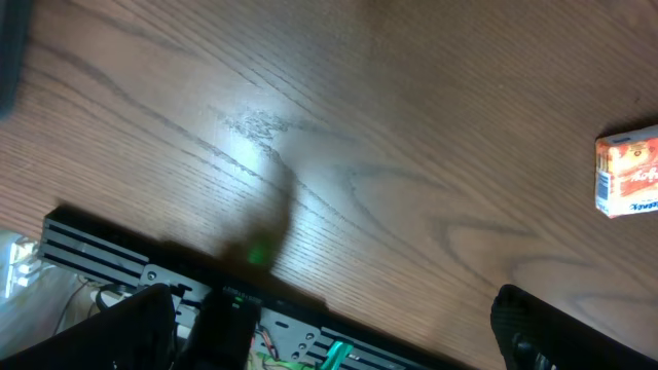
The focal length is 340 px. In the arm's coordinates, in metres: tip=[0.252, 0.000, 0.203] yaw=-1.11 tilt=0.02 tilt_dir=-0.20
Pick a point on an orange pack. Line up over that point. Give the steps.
Orange pack: pixel (627, 150)
Going straight down, the gripper lands at: (328, 117)
Error right in the image: about 0.250 m
Error up in the image: about -0.017 m
Image right, in the arm's axes = (cos(yaw), sin(yaw)) = (cos(-1.11), sin(-1.11)) = (0.445, -0.896)
Image up, in the arm's axes = (-sin(yaw), cos(yaw)) = (0.896, 0.445)
Move = error right * image right + error up * image up = 0.250 * (0.445, -0.896) + (-0.017) * (0.896, 0.445) = (0.096, -0.232) m
Goal = tip + move = (0.252, 0.000) + (0.096, -0.232) = (0.348, -0.232) m
Distance to move = sqrt(0.096^2 + (-0.232)^2) = 0.251 m
Already lined up (within 0.02 m)? 0.251 >= 0.02, so no
